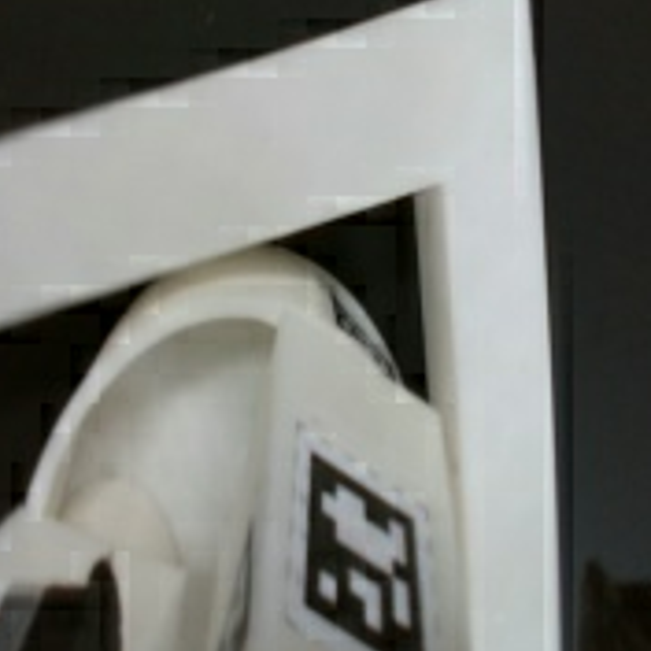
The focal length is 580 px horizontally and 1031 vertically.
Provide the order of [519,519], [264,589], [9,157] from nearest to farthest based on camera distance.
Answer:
[264,589] → [9,157] → [519,519]

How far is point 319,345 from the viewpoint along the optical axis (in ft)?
0.351

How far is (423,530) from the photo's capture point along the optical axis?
97mm

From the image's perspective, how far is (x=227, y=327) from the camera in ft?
0.445

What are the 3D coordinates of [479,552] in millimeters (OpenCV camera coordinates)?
(34, 28, 130)

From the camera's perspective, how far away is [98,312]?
0.476 feet

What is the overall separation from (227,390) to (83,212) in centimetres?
4.3

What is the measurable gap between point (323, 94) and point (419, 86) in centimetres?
1.9

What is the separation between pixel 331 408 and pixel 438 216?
3.7 centimetres

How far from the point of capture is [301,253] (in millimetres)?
147

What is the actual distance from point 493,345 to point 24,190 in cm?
9.5

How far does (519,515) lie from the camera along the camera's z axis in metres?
0.129

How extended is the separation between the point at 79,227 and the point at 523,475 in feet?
0.316

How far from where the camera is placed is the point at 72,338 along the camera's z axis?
0.146 meters

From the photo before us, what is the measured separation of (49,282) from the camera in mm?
114

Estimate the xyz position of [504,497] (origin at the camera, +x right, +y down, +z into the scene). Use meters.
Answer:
(0.039, 0.021, 0.129)

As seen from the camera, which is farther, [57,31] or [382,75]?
[57,31]

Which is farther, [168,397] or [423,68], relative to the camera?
[168,397]

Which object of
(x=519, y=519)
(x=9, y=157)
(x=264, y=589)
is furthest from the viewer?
(x=519, y=519)

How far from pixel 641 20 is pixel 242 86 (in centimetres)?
10.2

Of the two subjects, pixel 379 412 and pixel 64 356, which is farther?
pixel 64 356

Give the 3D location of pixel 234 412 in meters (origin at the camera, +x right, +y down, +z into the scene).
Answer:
(-0.022, 0.012, 0.143)

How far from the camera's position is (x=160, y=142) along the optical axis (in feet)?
0.366
